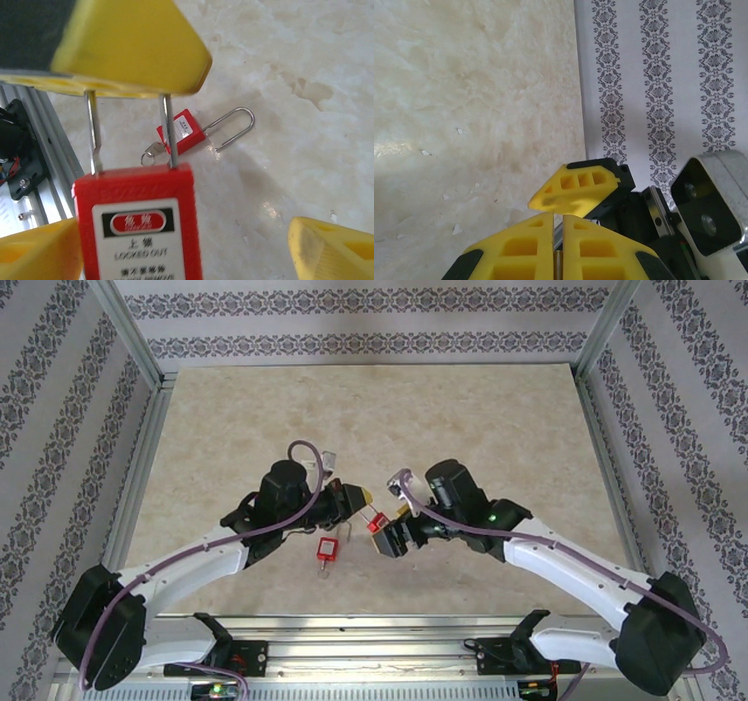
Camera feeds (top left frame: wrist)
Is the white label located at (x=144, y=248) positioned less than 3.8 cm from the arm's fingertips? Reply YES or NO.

YES

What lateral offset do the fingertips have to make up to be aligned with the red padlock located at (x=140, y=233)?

1.5 cm left

